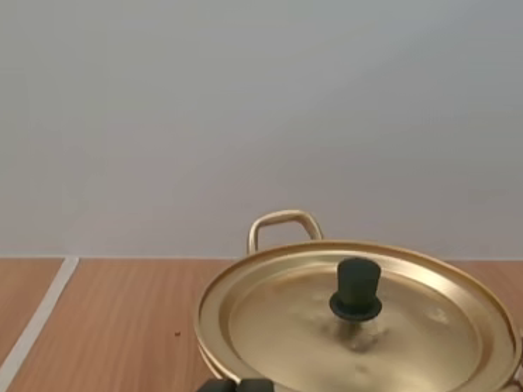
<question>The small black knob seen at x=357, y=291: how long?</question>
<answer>close to 3.5 centimeters</answer>
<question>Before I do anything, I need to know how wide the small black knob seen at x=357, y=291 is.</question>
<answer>Approximately 2.1 centimeters.</answer>
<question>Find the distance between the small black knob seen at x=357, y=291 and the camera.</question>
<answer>I'd say 28.0 centimeters.</answer>
